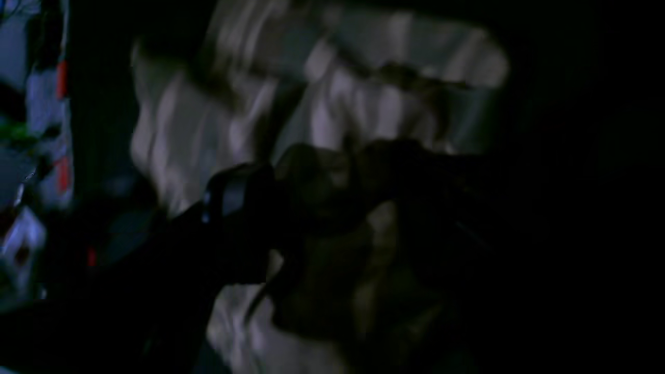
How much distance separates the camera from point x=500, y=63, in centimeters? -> 9.2 centimeters.
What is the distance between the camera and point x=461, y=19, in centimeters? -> 10.0 centimeters.
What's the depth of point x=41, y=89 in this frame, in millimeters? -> 494 millimeters.
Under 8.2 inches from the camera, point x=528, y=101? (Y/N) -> Y.
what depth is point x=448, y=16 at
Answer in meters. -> 0.102 meters.
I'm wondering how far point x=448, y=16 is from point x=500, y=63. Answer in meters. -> 0.027 meters.
